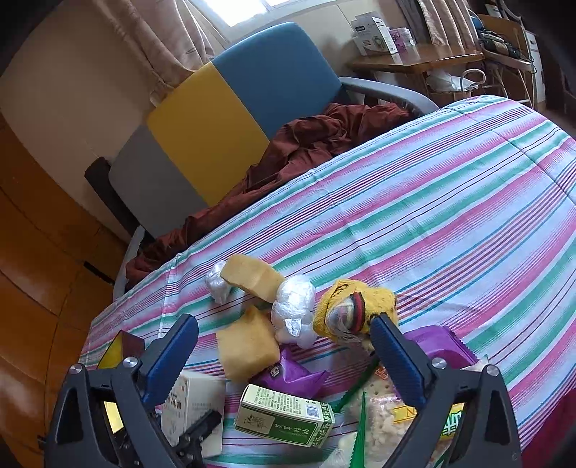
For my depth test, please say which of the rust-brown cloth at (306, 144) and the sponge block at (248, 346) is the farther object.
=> The rust-brown cloth.
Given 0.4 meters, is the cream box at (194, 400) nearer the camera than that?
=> Yes.
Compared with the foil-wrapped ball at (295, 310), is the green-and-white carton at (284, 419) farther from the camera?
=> No.
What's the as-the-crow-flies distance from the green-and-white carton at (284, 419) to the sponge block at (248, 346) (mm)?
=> 77 millimeters.
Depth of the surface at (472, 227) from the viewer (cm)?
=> 17.0 centimeters.
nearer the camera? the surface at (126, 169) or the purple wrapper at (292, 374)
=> The purple wrapper at (292, 374).
